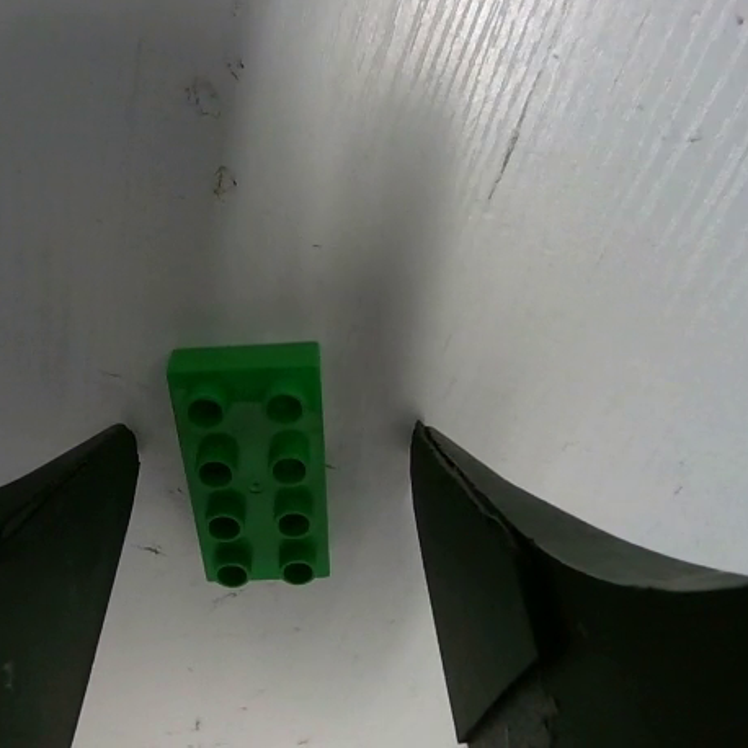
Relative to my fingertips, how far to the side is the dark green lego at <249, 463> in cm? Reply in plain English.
0.5 centimeters left to line up with the dark green lego at <249, 463>.

